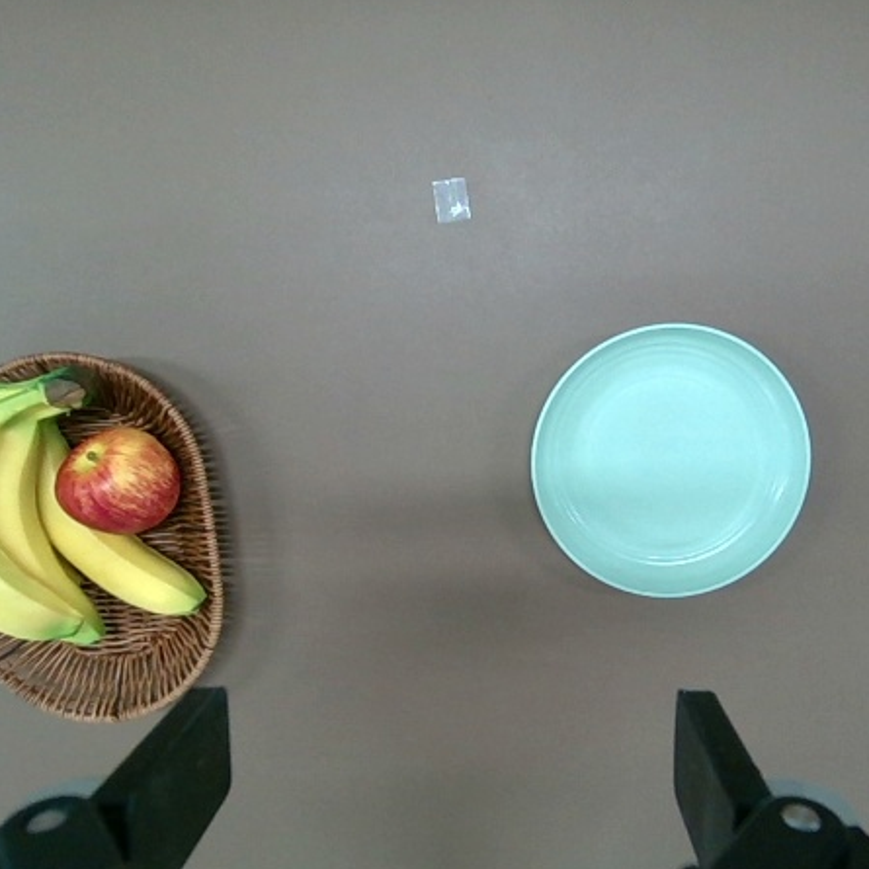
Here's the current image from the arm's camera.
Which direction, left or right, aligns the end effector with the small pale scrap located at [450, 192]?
left
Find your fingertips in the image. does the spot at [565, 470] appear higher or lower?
higher
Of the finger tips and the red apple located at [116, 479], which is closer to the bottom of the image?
the finger tips
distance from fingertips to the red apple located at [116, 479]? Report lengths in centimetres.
42.7
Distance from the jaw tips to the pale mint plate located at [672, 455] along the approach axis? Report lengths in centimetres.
39.4
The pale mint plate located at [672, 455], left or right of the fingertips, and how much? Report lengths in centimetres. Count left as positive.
-13.5
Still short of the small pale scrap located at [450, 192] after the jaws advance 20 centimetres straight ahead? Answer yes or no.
yes
